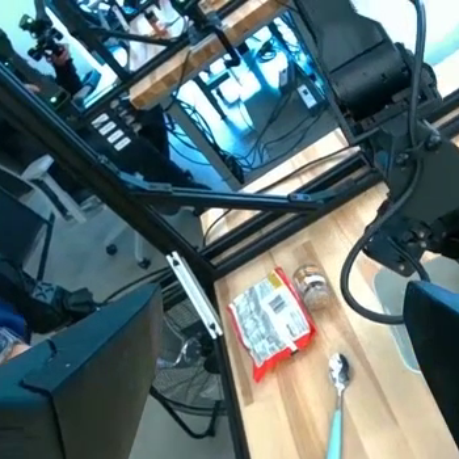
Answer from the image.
How far the fingers are from the light blue handle?
1. 445mm 2. 269mm
-> 1
